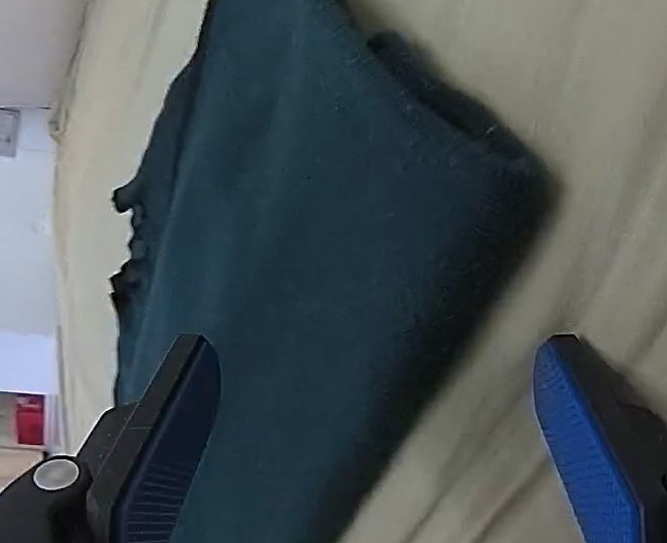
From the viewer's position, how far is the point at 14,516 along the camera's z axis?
76 mm

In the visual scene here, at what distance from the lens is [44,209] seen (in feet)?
7.465

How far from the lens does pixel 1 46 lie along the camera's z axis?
5.441ft

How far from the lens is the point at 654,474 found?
0.082 meters

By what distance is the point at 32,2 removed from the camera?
157.9cm
